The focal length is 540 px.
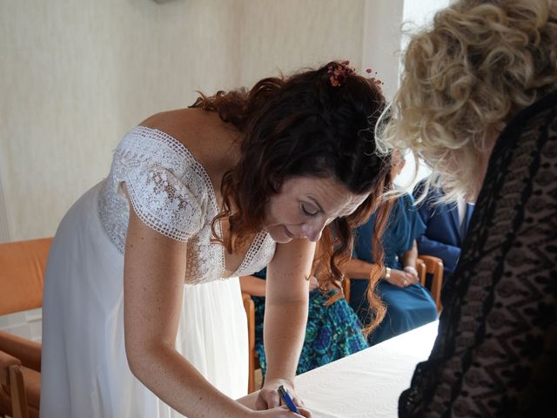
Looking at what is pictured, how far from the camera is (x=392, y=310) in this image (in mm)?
2744

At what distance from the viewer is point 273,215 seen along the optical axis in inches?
44.5

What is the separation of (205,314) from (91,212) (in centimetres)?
39

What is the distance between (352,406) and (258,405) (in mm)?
215

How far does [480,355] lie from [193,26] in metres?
3.34

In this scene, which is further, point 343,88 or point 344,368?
point 344,368

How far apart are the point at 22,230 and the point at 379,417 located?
8.32 feet

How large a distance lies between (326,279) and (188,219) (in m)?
0.48

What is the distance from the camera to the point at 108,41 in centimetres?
318

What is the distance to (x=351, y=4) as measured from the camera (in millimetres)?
3242

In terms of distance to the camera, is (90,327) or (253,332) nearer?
(90,327)

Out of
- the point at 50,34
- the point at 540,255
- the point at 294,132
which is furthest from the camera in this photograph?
the point at 50,34

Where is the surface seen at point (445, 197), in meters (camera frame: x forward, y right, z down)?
(0.90, 0.28, -0.02)

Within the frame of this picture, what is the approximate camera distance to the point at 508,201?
0.57 metres

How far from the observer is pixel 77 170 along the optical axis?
3213 mm

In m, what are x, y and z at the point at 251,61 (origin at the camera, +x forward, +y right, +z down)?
(3.80, -0.19, -1.04)

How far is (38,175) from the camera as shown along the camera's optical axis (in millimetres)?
3068

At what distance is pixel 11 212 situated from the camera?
9.84ft

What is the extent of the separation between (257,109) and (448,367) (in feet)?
2.27

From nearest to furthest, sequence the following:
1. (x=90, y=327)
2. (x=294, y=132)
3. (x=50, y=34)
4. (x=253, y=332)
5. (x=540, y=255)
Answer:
(x=540, y=255)
(x=294, y=132)
(x=90, y=327)
(x=253, y=332)
(x=50, y=34)

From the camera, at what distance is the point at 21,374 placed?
5.06ft

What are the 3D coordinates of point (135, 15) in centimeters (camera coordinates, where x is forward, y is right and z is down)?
(325, -86, -116)

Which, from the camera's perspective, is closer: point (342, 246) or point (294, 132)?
point (294, 132)
